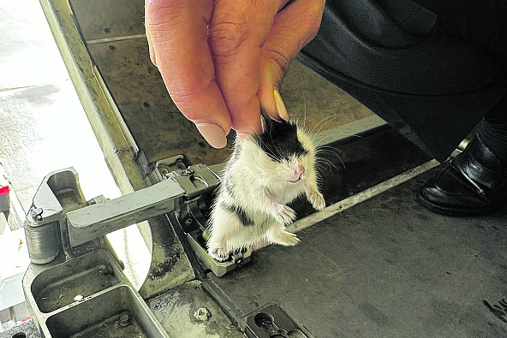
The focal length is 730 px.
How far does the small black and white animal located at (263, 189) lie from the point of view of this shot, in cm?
45.7 cm.
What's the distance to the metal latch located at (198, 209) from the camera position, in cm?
55.2 cm.
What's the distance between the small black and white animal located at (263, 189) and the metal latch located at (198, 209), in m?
0.108 m.
